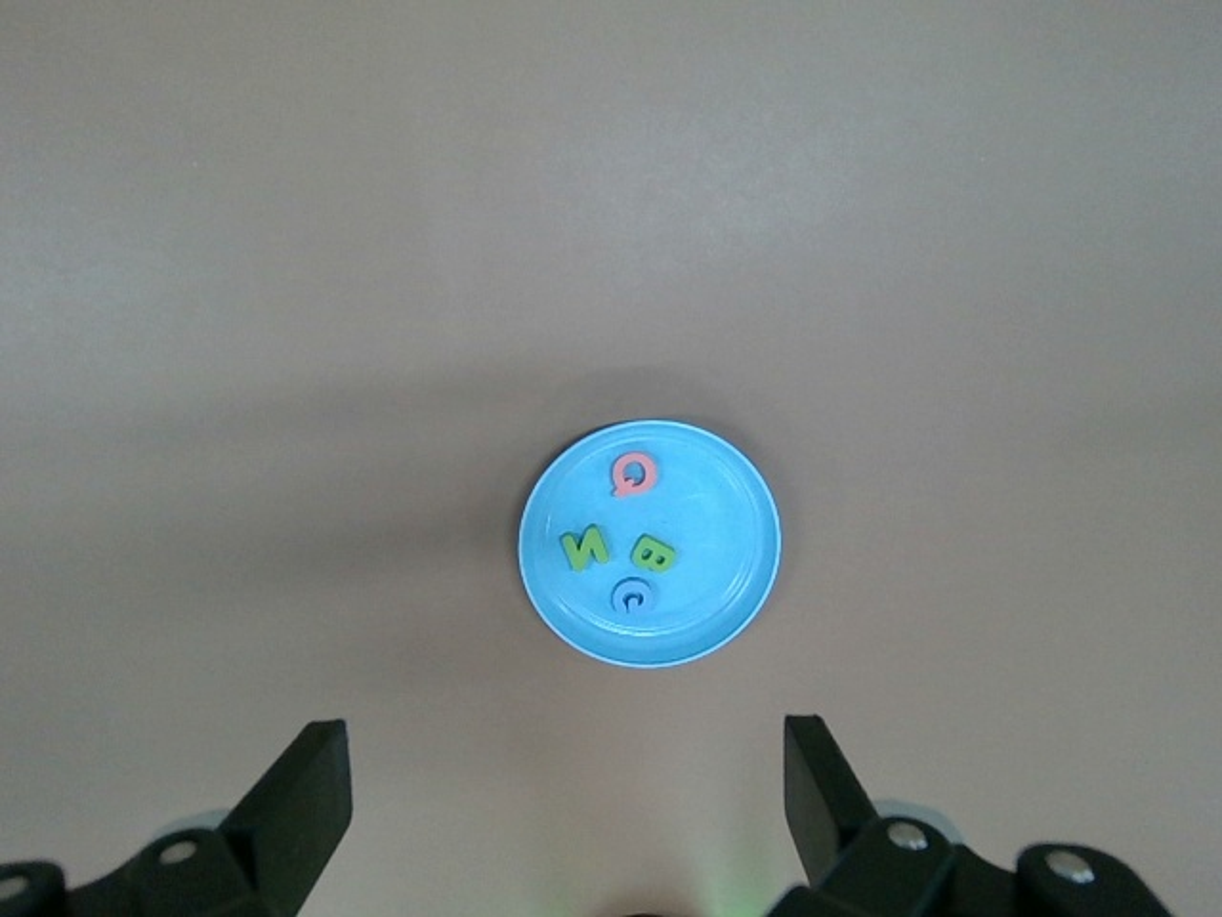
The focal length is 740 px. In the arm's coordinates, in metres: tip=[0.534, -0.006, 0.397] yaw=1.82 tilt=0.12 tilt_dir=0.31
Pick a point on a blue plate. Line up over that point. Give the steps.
Blue plate: at (652, 524)
Where the gripper would land: (591, 416)
Gap right in the picture ≈ 0.045 m
Gap up in the picture ≈ -0.086 m
Picture right, in the arm's axes = (cos(yaw), sin(yaw)) = (cos(1.82), sin(1.82)) = (-0.247, 0.969)
Picture up, in the arm's axes = (-sin(yaw), cos(yaw)) = (-0.969, -0.247)
Move = gap right × picture right + gap up × picture up = 0.045 × (-0.247, 0.969) + (-0.086) × (-0.969, -0.247) = (0.072, 0.065) m
New position = tip + move = (0.534, -0.006) + (0.072, 0.065) = (0.606, 0.059) m
Distance to move = √(0.072² + 0.065²) = 0.097 m
Lined up before the move (within 0.02 m)? 0.097 ≥ 0.02, so no
